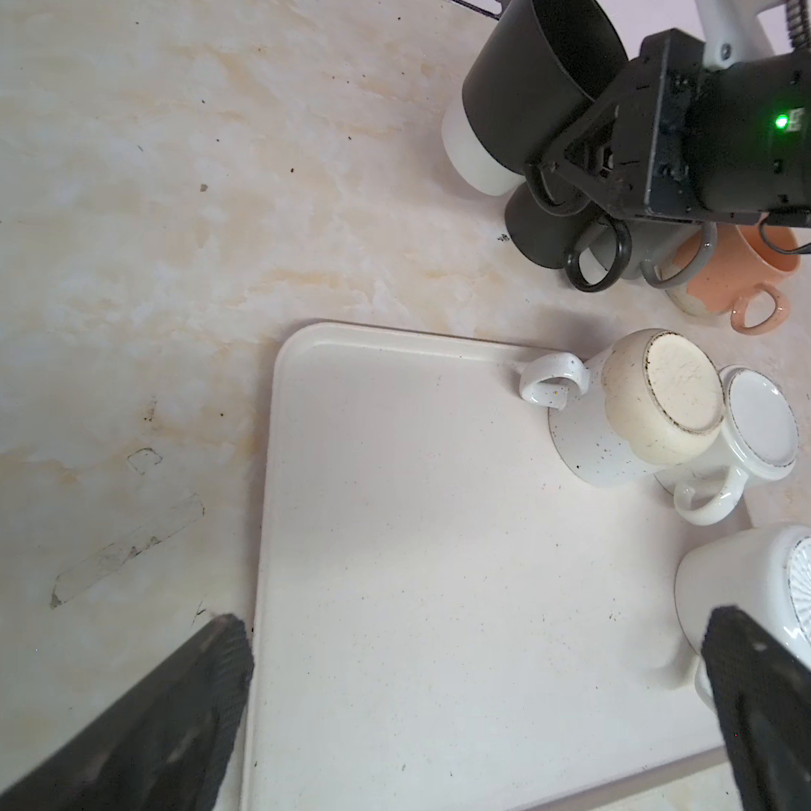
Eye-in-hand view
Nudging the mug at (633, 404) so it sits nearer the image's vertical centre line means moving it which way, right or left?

Left.

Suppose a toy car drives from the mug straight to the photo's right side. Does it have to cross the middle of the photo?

No.

